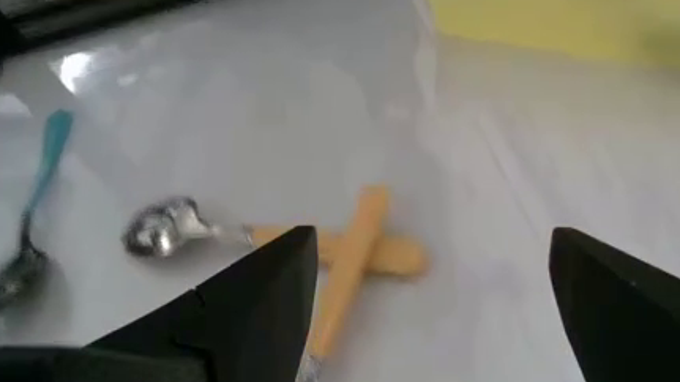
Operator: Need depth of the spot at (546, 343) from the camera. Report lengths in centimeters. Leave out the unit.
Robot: 22.8
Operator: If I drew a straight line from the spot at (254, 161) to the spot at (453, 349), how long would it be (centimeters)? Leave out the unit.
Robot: 18.2
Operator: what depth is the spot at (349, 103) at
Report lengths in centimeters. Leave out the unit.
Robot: 36.0
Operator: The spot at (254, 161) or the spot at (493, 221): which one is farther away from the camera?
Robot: spot at (254, 161)
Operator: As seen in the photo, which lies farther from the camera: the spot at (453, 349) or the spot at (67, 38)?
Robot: spot at (67, 38)
